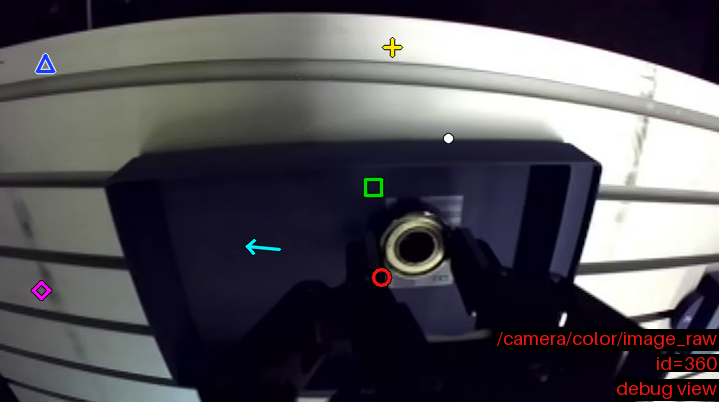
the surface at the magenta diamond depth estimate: 0.210 m
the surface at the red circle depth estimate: 0.137 m
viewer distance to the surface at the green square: 0.179 m
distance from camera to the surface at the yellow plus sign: 0.157 m
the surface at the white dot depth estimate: 0.175 m
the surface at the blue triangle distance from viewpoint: 0.151 m
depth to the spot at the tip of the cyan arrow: 0.192 m
